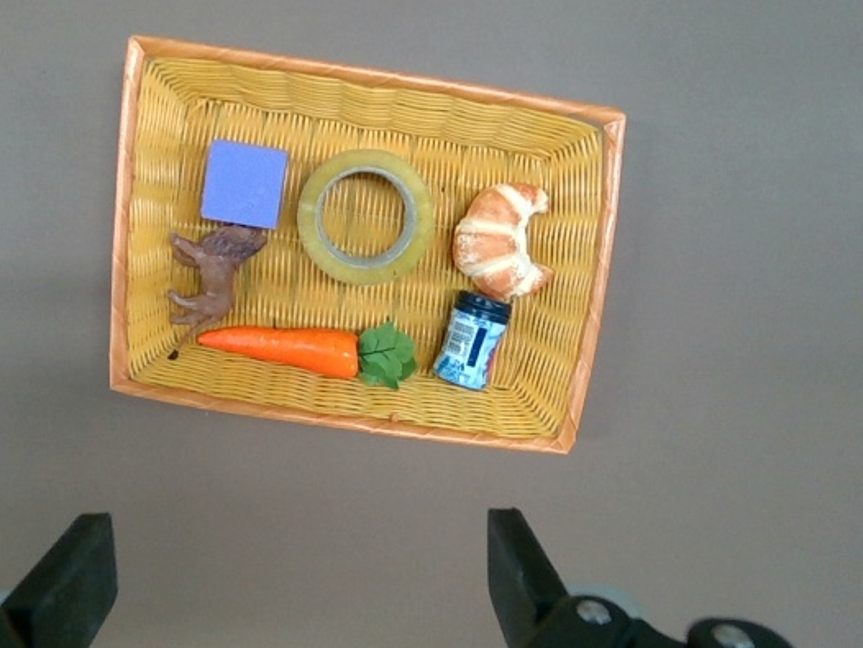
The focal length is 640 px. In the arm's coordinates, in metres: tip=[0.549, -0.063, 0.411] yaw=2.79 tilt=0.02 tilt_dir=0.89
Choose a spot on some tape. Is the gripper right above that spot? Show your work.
Tape: at (350, 269)
Where the gripper would land: (331, 293)
Gap right in the image ~ 0.016 m
Gap up in the image ~ 0.023 m
Image right, in the arm's axes = (cos(yaw), sin(yaw)) = (cos(2.79), sin(2.79)) = (-0.939, 0.344)
Image up, in the arm's axes = (-sin(yaw), cos(yaw)) = (-0.344, -0.939)
Move = gap right * image right + gap up * image up = 0.016 * (-0.939, 0.344) + 0.023 * (-0.344, -0.939) = (-0.023, -0.016) m
New position = tip + move = (0.549, -0.063) + (-0.023, -0.016) = (0.526, -0.079) m
Distance to move = sqrt((-0.023)**2 + (-0.016)**2) = 0.028 m
Lined up (within 0.02 m)? 0.028 >= 0.02, so no
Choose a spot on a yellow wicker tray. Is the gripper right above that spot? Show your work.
Yellow wicker tray: at (470, 138)
Where the gripper would land: (331, 293)
Gap right in the image ~ 0.120 m
Gap up in the image ~ 0.135 m
Image right, in the arm's axes = (cos(yaw), sin(yaw)) = (cos(2.79), sin(2.79)) = (-0.939, 0.344)
Image up, in the arm's axes = (-sin(yaw), cos(yaw)) = (-0.344, -0.939)
Move = gap right * image right + gap up * image up = 0.120 * (-0.939, 0.344) + 0.135 * (-0.344, -0.939) = (-0.159, -0.085) m
New position = tip + move = (0.549, -0.063) + (-0.159, -0.085) = (0.390, -0.148) m
Distance to move = sqrt((-0.159)**2 + (-0.085)**2) = 0.180 m
Lined up (within 0.02 m)? 0.180 >= 0.02, so no
